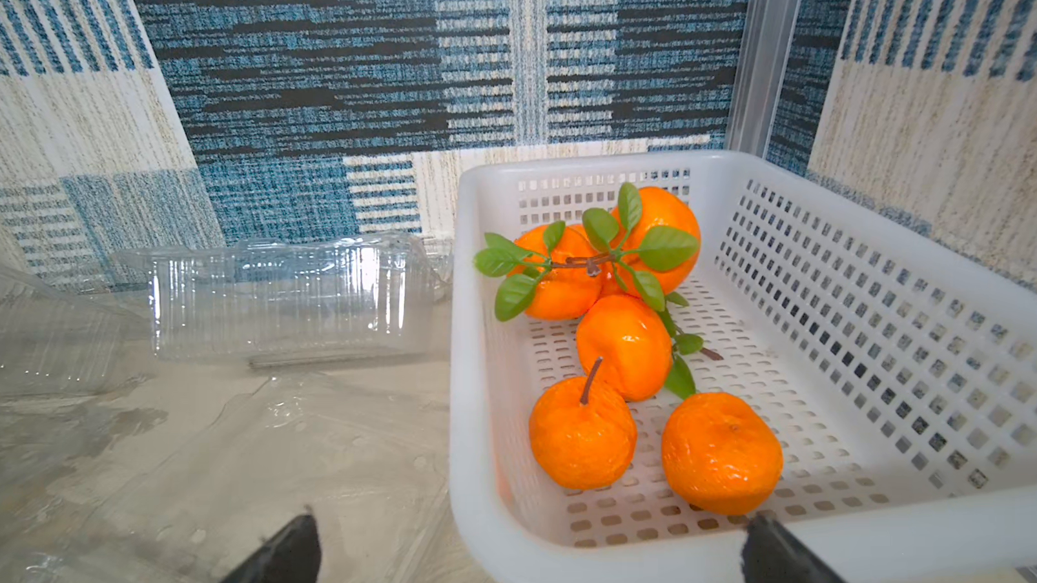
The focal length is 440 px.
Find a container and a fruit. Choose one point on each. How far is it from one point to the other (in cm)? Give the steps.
Container: pixel (38, 321), depth ≈ 40.6 cm
Fruit: pixel (722, 458), depth ≈ 20.7 cm
Offset across the image ≈ 55.7 cm
Depth offset = 40.6 − 20.7 = 19.9 cm
Distance = √(offset across the image² + depth offset²) = √(55.7² + 19.9²) = 59.1 cm
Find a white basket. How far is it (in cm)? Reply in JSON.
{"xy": [929, 388], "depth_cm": 22.9}
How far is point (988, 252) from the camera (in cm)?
25.7
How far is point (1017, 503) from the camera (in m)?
0.121
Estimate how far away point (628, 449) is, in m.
0.225
